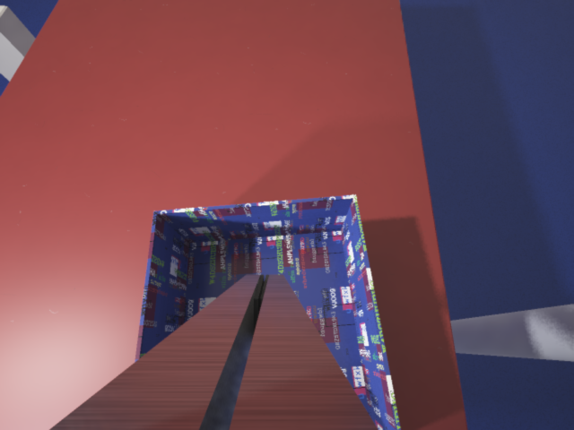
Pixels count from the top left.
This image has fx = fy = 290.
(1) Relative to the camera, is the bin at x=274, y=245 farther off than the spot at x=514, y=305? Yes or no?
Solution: no
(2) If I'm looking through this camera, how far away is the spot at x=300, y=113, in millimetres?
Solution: The spot at x=300, y=113 sits about 410 mm away.
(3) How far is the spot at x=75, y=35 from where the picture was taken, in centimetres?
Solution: 49.8 cm, roughly.
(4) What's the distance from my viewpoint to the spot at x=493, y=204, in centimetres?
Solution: The depth is 136.2 cm.
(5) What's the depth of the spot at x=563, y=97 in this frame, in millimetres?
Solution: The camera is 1605 mm from the spot at x=563, y=97.
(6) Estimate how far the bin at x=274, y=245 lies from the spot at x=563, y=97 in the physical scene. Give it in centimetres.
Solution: My estimate is 212.5 cm.
